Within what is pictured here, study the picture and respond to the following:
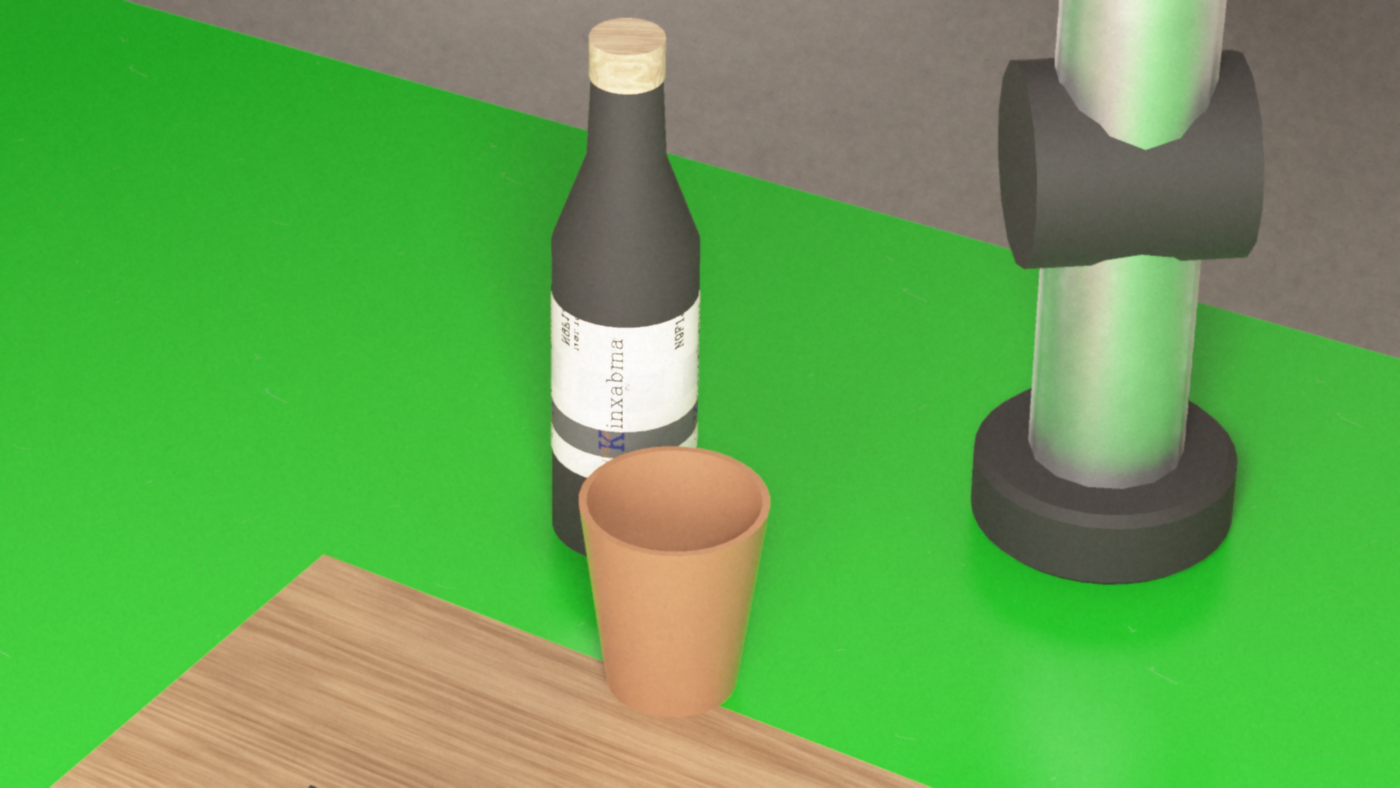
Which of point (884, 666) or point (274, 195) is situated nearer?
point (884, 666)

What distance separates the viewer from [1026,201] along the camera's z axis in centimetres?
180.6

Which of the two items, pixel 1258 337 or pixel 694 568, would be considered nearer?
pixel 694 568

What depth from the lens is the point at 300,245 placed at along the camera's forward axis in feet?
6.856

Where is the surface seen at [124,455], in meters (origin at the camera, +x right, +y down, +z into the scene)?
(-0.245, 0.026, 1.947)

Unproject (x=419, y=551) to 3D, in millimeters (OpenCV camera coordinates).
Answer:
(-116, 65, 1893)

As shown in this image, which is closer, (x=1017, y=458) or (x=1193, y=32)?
(x=1193, y=32)

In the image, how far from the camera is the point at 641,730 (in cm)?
179.4

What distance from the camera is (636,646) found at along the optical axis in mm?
1781

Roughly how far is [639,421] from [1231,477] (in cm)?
24.8

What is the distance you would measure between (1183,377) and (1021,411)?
0.086 metres

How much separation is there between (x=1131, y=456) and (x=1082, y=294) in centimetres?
7.9

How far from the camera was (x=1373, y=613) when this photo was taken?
73.51 inches

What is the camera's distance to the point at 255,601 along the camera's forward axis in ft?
6.109

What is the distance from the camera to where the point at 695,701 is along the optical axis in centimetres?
179.8

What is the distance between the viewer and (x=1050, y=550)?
187.4 cm

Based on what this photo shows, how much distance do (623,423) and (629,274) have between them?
0.071 meters
